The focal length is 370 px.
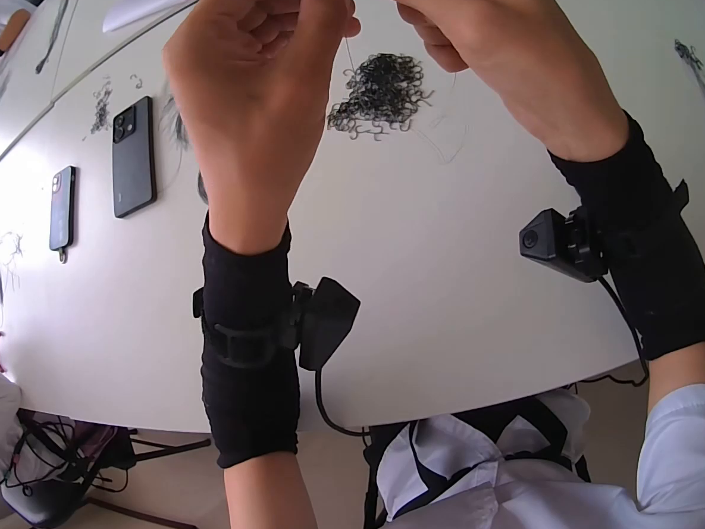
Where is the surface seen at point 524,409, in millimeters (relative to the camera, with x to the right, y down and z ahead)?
(237, 198, 432)

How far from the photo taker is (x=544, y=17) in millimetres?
104

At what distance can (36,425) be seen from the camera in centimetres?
61.0

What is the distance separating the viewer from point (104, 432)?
76.3cm

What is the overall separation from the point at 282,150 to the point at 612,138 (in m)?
0.144

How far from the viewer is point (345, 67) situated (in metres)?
0.350

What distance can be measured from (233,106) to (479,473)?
1.425 ft

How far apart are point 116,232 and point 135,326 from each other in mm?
128

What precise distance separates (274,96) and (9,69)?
3.912ft

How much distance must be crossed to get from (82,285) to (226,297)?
0.402m

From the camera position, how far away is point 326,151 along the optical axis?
0.348 meters

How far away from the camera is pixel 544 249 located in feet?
0.652

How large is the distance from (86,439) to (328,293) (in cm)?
98.6

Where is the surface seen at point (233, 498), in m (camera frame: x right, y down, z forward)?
(-0.092, 0.189, 0.238)

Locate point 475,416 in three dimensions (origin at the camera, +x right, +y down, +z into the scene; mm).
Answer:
(167, 203, 440)

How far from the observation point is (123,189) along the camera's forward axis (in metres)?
0.406

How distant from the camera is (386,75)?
34.0 cm

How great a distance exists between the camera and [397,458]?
1.535ft
